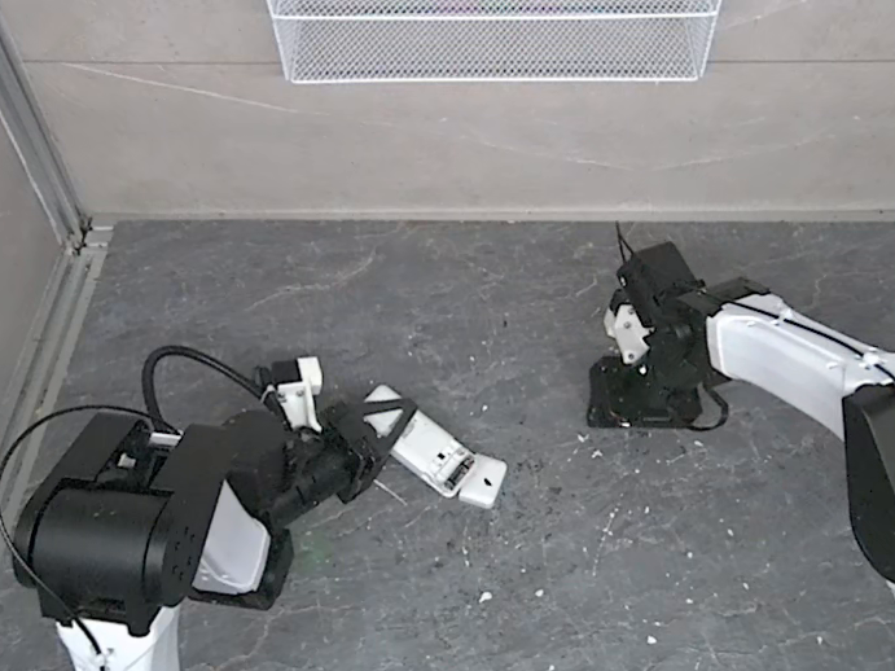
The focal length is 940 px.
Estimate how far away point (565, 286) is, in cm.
115.8
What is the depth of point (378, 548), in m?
0.945
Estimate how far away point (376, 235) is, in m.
1.220
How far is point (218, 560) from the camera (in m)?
0.700
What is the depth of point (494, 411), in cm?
104.8
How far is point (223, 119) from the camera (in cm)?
114.3
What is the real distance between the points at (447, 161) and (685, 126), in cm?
30.0
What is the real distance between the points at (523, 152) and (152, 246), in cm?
49.0
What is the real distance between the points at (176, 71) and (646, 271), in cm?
60.1
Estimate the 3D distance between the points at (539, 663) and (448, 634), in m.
0.089
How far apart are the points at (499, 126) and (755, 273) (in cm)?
36.9
